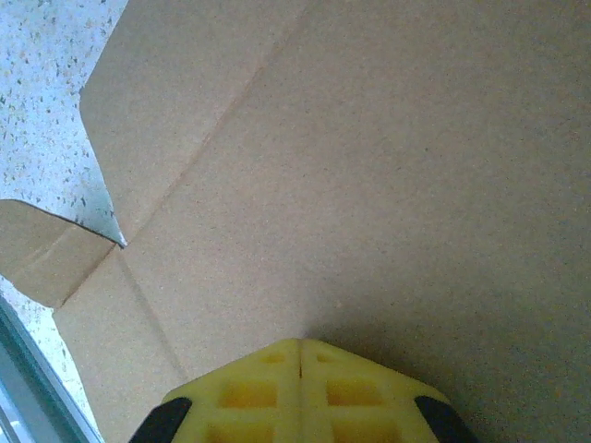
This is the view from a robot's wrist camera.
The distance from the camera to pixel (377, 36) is 3.3 in.
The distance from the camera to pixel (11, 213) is 5.1 in.
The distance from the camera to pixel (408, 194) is 3.2 in.
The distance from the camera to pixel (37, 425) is 6.8 in.
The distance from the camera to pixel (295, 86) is 3.8 in.
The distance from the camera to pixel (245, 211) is 4.2 in.
